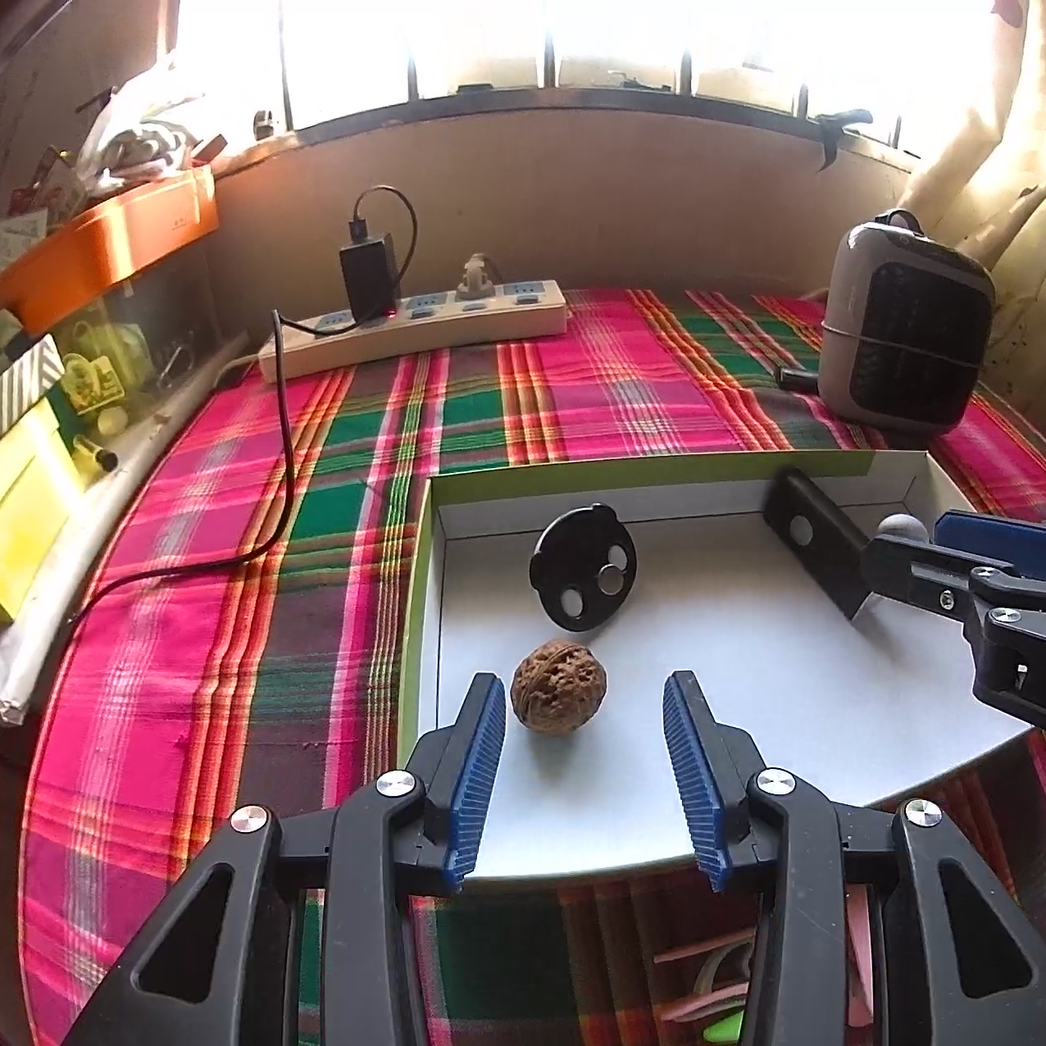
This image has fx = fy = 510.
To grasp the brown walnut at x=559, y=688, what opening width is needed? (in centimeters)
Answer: 3.0
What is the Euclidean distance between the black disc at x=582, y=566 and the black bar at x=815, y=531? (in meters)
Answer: 0.099
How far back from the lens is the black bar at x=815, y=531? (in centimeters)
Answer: 19.4
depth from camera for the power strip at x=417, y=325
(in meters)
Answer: 0.343
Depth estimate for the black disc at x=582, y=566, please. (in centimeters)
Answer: 17.6
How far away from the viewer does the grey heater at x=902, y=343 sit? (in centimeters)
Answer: 24.2
